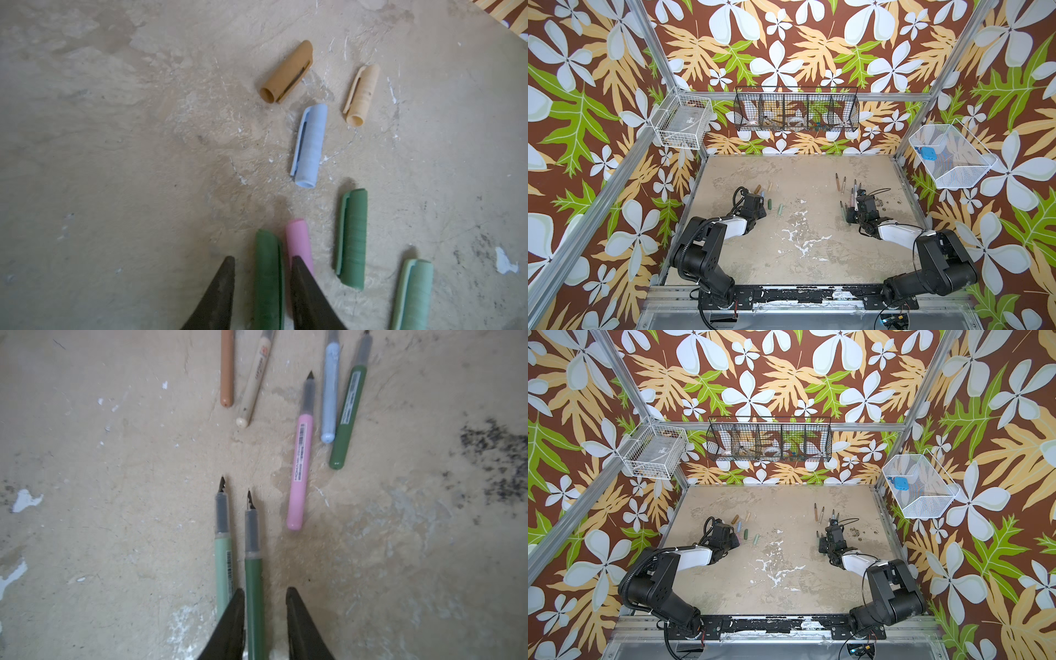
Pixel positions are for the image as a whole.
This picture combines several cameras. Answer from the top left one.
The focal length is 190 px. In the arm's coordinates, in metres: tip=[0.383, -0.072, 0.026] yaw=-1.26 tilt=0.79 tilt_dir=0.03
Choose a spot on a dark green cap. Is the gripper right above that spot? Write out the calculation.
Dark green cap: pixel (268, 285)
Going straight down, the gripper lands at: (258, 268)
Gap right in the picture: about 0.005 m
Gap up in the picture: about -0.008 m
Picture right, in the arm's axes = (cos(yaw), sin(yaw)) = (cos(-1.26), sin(-1.26)) = (0.306, -0.952)
Picture up, in the arm's axes = (-sin(yaw), cos(yaw)) = (0.952, 0.306)
Move = gap right * picture right + gap up * picture up = 0.005 * (0.306, -0.952) + (-0.008) * (0.952, 0.306) = (-0.006, -0.007) m
Target = tip + move = (0.383, -0.072) + (-0.006, -0.007) = (0.377, -0.079) m
Length of the move = sqrt((-0.006)^2 + (-0.007)^2) = 0.009 m
Lined up (within 0.02 m)? 0.009 < 0.02, so yes
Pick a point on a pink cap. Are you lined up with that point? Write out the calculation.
Pink cap: pixel (298, 240)
Going straight down, the gripper lands at: (258, 268)
Gap right in the picture: about 0.023 m
Gap up in the picture: about 0.013 m
Picture right, in the arm's axes = (cos(yaw), sin(yaw)) = (cos(-1.26), sin(-1.26)) = (0.306, -0.952)
Picture up, in the arm's axes = (-sin(yaw), cos(yaw)) = (0.952, 0.306)
Move = gap right * picture right + gap up * picture up = 0.023 * (0.306, -0.952) + 0.013 * (0.952, 0.306) = (0.019, -0.018) m
Target = tip + move = (0.383, -0.072) + (0.019, -0.018) = (0.402, -0.090) m
Length of the move = sqrt(0.019^2 + (-0.018)^2) = 0.026 m
Lined up (within 0.02 m)? 0.026 >= 0.02, so no
